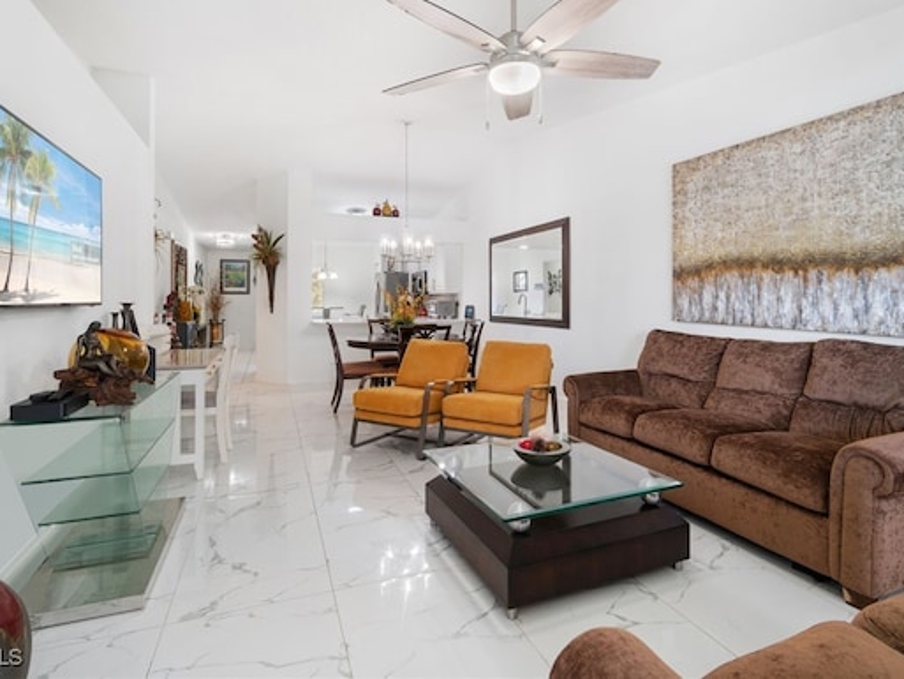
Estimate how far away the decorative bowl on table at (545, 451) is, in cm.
254.7
